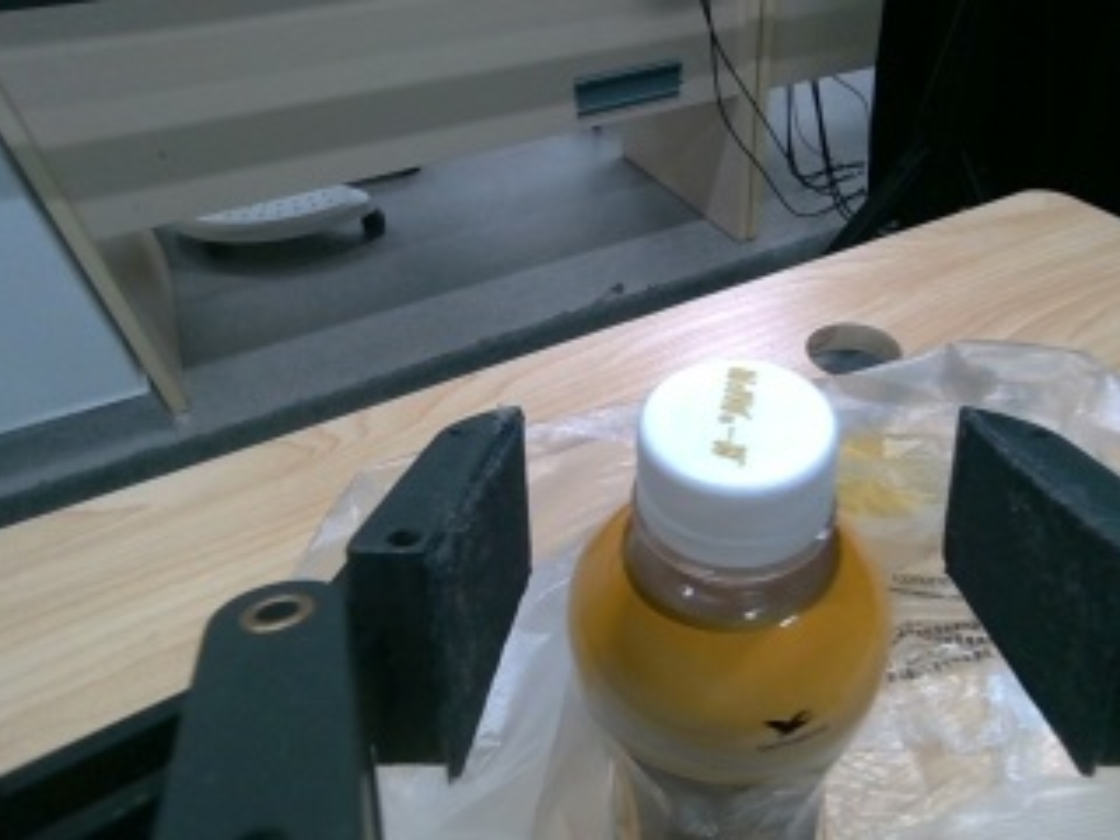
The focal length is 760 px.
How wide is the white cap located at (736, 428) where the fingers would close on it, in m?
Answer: approx. 0.027 m
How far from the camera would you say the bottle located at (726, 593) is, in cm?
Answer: approx. 11.3 cm
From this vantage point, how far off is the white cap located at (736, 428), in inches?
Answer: approx. 4.2 in
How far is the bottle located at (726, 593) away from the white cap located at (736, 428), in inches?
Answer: approx. 1.0 in
